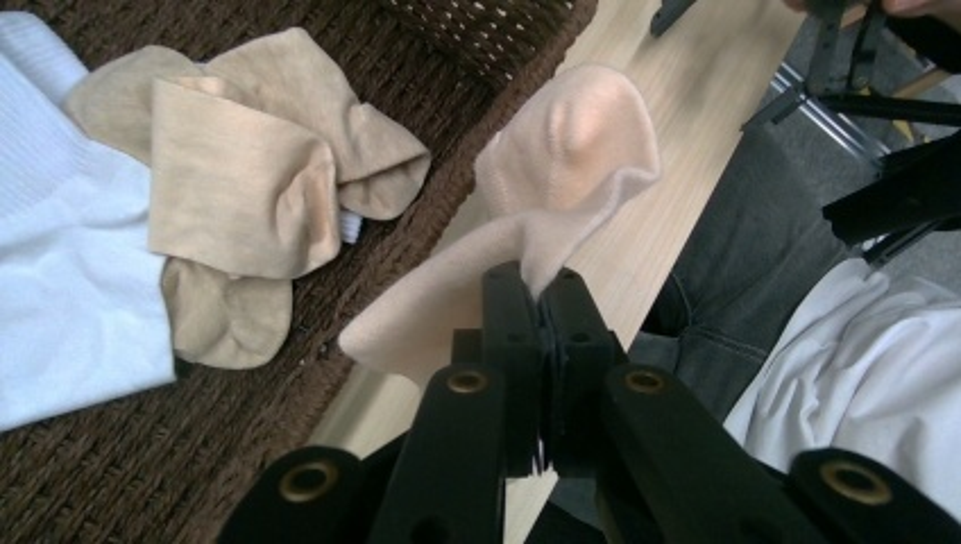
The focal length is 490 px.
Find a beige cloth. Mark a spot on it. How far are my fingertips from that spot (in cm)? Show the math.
Where the fingertips would meet: pixel (522, 305), depth ≈ 11.4 cm
Beige cloth: pixel (261, 141), depth ≈ 22.8 cm
Ahead = object depth − fingertip depth = 22.8 − 11.4 = 11.4 cm
Right of the fingertips ≈ -11.2 cm
Down from the fingertips ≈ -6.8 cm
Distance = √(ahead² + right² + down²) = √(11.4² + (-11.2)² + (-6.8)²) = 17.4 cm
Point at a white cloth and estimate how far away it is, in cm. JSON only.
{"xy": [855, 386], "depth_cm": 36.0}
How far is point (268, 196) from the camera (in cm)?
23.2
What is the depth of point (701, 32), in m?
0.376
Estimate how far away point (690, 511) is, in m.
0.049
